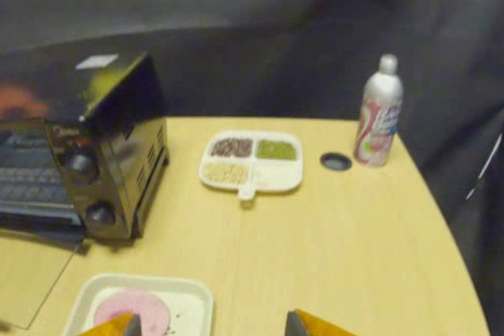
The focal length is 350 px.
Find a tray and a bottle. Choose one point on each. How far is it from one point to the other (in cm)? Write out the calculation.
Tray: pixel (271, 172), depth ≈ 51.0 cm
Bottle: pixel (381, 101), depth ≈ 44.5 cm
Difference across the image ≈ 19.6 cm
Depth difference = 51.0 − 44.5 = 6.5 cm
Distance = √(difference across the image² + depth difference²) = √(19.6² + 6.5²) = 20.6 cm
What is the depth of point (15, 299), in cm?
35.0
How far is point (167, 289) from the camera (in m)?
0.36
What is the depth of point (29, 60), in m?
0.71
